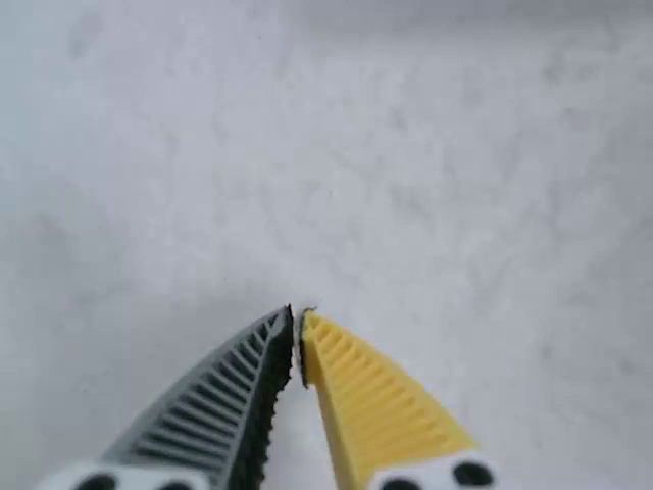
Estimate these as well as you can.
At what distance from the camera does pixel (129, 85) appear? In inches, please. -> Roughly 7.5 inches.
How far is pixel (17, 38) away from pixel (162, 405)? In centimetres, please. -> 19.7 centimetres
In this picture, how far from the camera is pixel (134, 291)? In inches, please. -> The depth is 6.6 inches.
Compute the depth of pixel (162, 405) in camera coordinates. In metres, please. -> Its depth is about 0.091 metres.
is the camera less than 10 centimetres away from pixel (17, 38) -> no
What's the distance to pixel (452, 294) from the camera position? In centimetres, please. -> Approximately 15.4 centimetres.
